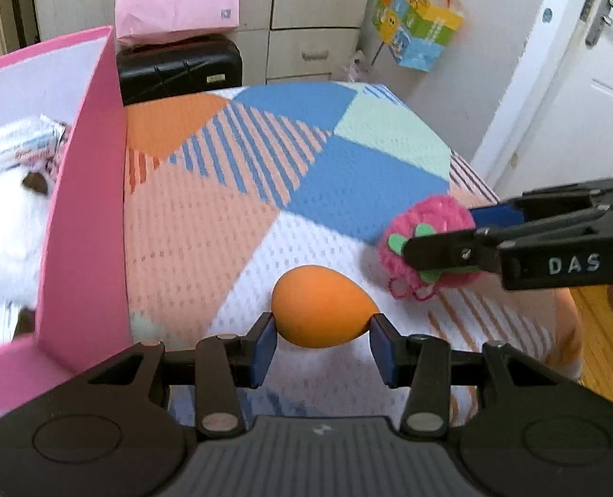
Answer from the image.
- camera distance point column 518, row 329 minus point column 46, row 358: 14 cm
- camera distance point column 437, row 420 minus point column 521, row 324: -16 cm
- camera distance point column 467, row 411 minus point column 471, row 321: -4 cm
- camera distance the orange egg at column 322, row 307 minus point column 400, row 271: -4 cm
